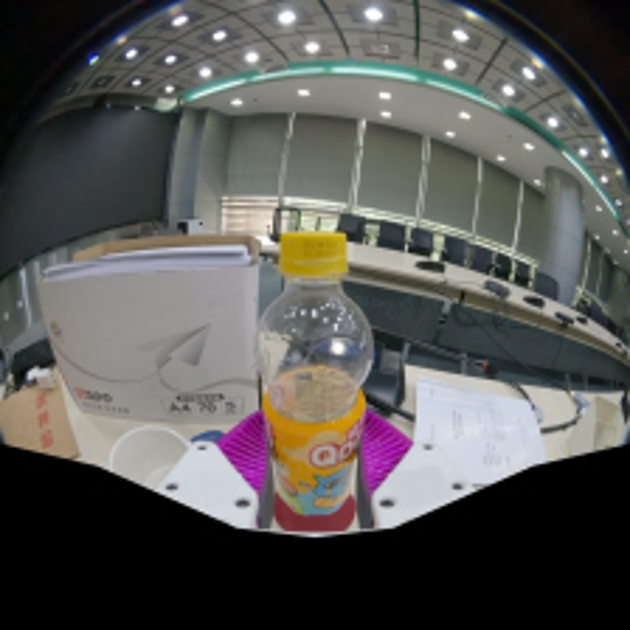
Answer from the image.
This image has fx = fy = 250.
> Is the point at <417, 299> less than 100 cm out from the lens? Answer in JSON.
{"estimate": false}
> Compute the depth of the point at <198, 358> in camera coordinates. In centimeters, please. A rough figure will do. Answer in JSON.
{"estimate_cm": 24}
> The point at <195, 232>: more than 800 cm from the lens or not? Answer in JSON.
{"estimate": false}
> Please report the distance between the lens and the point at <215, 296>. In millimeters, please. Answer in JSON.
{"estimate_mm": 216}
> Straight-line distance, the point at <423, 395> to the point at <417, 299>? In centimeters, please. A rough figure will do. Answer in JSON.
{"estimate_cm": 136}
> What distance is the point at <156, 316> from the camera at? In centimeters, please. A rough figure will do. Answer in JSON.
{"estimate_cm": 20}
